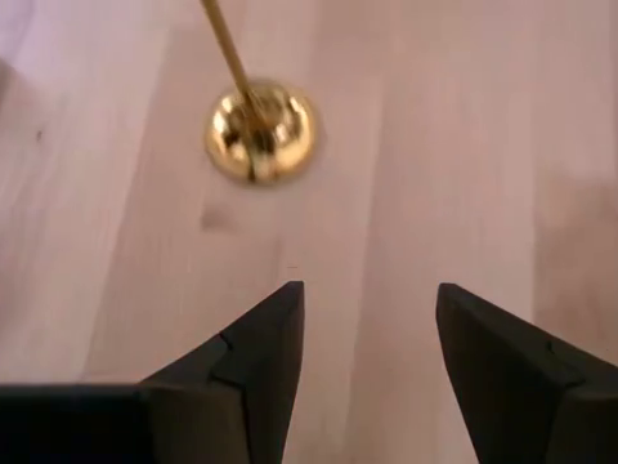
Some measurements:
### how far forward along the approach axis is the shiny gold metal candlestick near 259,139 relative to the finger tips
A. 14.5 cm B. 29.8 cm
A.

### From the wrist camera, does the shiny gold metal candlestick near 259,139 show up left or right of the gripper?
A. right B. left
B.

